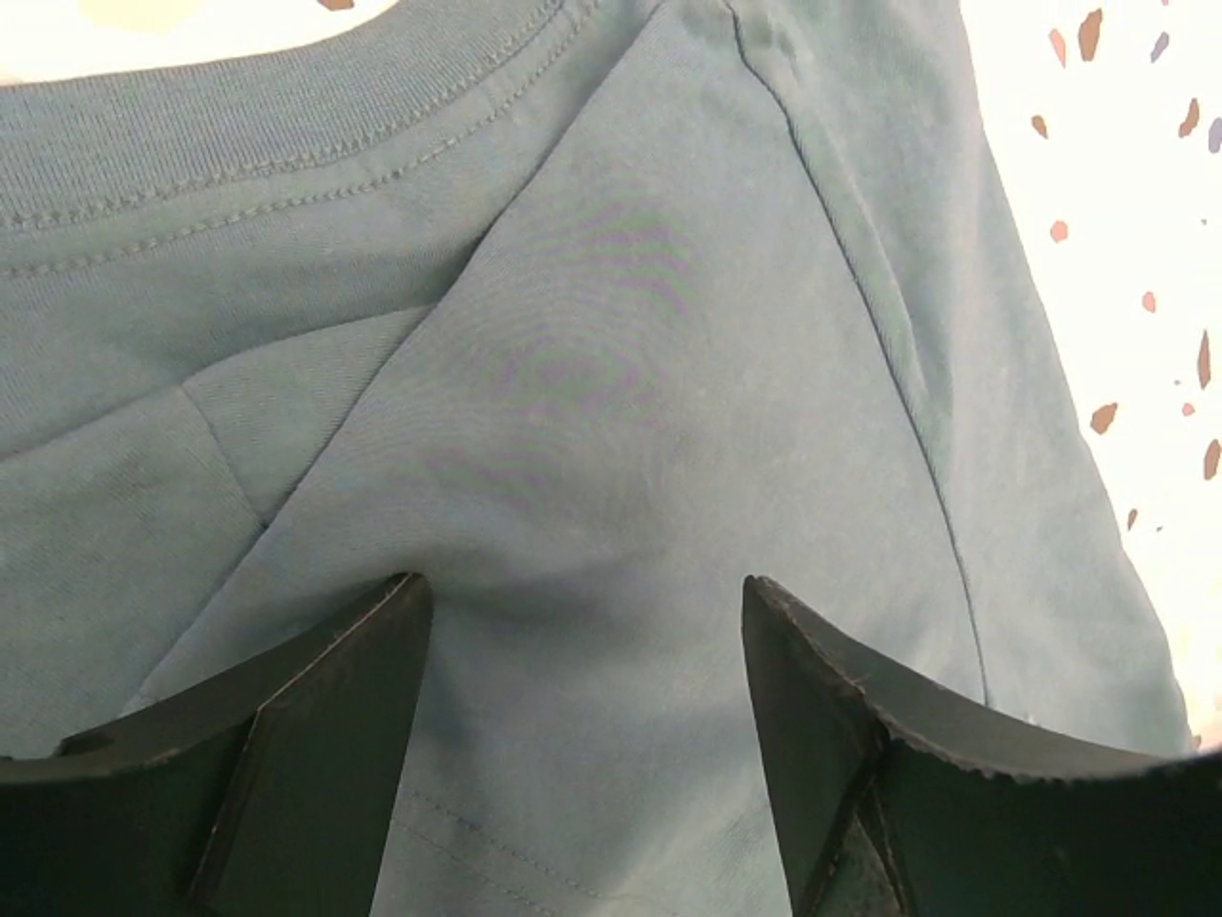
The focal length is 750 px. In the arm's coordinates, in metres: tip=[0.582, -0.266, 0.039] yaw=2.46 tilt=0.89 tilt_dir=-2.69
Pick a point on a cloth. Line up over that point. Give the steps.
Cloth: at (608, 310)
Where the gripper would land: (545, 570)
Error right in the picture ≈ 0.015 m
Error up in the picture ≈ 0.059 m
Picture right, in the arm's axes = (cos(yaw), sin(yaw)) = (cos(2.46), sin(2.46)) = (-0.777, 0.630)
Picture up, in the arm's axes = (-sin(yaw), cos(yaw)) = (-0.630, -0.777)
Move = error right × picture right + error up × picture up = 0.015 × (-0.777, 0.630) + 0.059 × (-0.630, -0.777) = (-0.049, -0.036) m
Target = tip + move = (0.582, -0.266) + (-0.049, -0.036) = (0.533, -0.302) m
Length of the move = √((-0.049)² + (-0.036)²) = 0.061 m
Lined up before the move (within 0.02 m)? 0.061 ≥ 0.02, so no
